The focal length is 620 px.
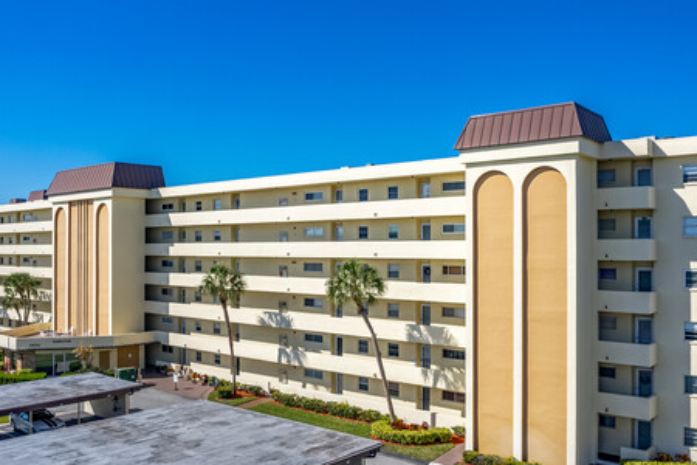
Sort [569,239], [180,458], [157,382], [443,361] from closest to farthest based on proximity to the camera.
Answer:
[180,458] < [569,239] < [443,361] < [157,382]

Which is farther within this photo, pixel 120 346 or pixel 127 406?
pixel 120 346

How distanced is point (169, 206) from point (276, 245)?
51.7 feet

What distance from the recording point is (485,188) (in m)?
36.3

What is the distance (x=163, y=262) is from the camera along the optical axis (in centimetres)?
6098

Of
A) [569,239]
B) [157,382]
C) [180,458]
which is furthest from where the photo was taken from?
[157,382]

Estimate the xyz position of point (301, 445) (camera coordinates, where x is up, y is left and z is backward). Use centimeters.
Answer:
(-1003, 223, -2870)

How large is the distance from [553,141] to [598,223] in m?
6.03

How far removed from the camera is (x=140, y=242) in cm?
6091

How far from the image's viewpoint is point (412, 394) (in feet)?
143

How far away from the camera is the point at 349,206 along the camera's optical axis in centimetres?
4648

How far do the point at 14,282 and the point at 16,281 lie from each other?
0.24 metres

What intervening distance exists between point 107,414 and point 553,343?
31545 millimetres

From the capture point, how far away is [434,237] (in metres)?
43.1

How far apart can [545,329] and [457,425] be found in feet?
34.9

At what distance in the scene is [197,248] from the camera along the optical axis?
186ft

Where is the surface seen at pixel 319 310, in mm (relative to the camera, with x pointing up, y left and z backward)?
(-6213, 2283, -48912)

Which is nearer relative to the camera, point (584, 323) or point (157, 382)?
point (584, 323)

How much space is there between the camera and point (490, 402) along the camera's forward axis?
1382 inches

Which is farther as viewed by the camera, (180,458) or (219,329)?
(219,329)

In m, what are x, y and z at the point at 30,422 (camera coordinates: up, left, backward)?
(-12.08, 20.28, -38.69)

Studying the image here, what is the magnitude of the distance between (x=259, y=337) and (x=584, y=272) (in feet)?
93.8

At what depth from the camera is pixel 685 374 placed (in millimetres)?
33745
